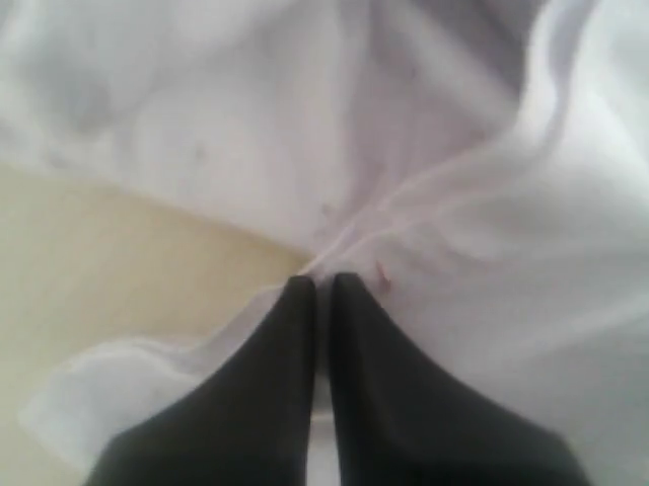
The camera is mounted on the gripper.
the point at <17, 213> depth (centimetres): 11.5
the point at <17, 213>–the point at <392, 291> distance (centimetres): 9.1
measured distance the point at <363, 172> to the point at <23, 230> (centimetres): 8.1
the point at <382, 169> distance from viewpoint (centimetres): 12.8
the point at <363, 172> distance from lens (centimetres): 12.8
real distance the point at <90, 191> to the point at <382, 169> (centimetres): 7.1
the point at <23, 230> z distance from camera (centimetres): 11.4
